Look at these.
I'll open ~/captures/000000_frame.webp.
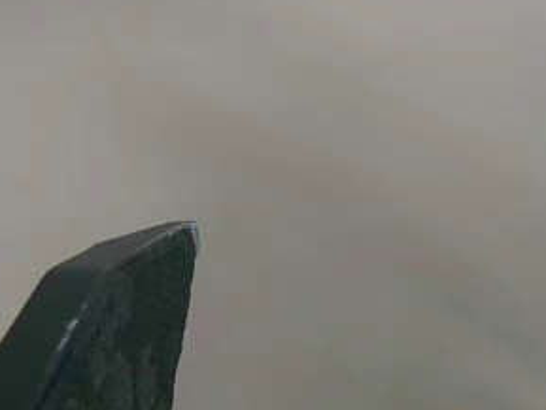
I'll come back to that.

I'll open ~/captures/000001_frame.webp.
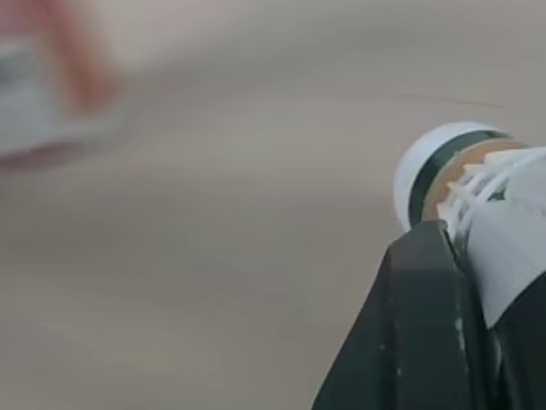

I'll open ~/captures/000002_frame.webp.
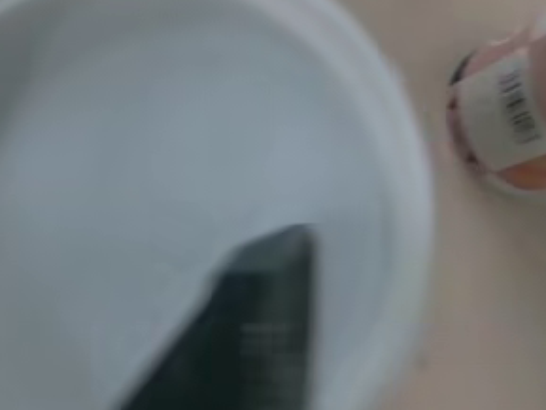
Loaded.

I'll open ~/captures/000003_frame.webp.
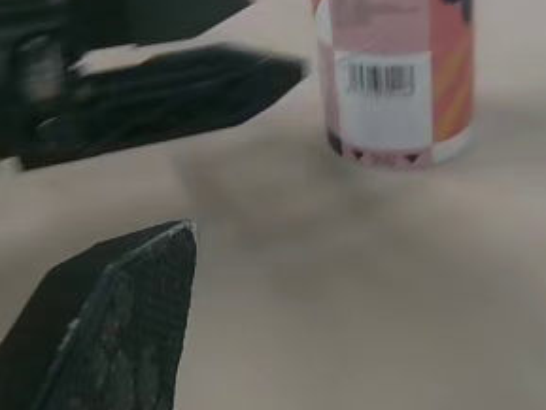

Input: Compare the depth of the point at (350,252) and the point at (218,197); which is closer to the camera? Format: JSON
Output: {"answer": "point at (350,252)"}
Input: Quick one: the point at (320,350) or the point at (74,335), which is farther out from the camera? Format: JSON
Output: {"answer": "point at (320,350)"}
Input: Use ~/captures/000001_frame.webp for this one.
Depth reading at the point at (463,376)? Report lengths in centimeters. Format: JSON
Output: {"answer_cm": 6}
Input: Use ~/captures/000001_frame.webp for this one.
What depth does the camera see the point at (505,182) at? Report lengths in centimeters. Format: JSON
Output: {"answer_cm": 10}
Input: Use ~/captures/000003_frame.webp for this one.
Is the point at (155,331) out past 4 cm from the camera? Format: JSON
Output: {"answer": true}
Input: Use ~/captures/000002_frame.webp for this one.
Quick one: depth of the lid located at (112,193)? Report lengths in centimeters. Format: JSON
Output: {"answer_cm": 11}
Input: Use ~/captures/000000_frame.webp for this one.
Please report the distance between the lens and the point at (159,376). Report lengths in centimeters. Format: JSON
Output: {"answer_cm": 9}
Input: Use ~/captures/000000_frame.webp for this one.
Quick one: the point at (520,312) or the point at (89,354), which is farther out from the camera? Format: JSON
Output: {"answer": "point at (520,312)"}
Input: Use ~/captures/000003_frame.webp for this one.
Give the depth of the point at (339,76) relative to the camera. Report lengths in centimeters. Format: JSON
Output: {"answer_cm": 29}
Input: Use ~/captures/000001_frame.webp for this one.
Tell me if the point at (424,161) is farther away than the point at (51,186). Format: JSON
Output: {"answer": false}
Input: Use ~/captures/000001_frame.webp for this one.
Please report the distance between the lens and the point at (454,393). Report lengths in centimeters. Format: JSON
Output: {"answer_cm": 6}
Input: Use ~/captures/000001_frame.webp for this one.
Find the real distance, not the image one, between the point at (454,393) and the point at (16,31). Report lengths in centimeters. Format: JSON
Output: {"answer_cm": 25}
